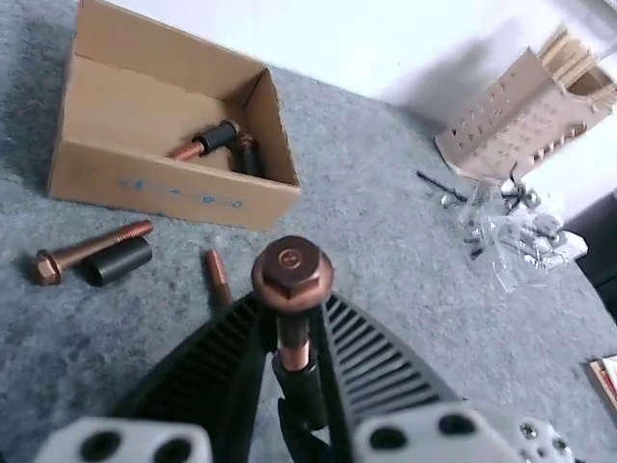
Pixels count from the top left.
[request] What depth would a depth sensor at the camera report for the sleeve? (Unit: mm)
[reply] 246 mm
[request] the sleeve, width
(Unit: mm)
[reply] 18 mm
[request] Where along the depth axis is the copper bolt near (292, 272), counting from the camera? (Unit: mm)
[reply] 111 mm
[request] Work out how far the wooden rack is from the camera's viewpoint. (Unit: mm)
[reply] 508 mm
[request] Roughly how far is the copper bolt near (292, 272) from the wooden rack near (525, 110) in the actual scene? (Unit: mm)
[reply] 496 mm
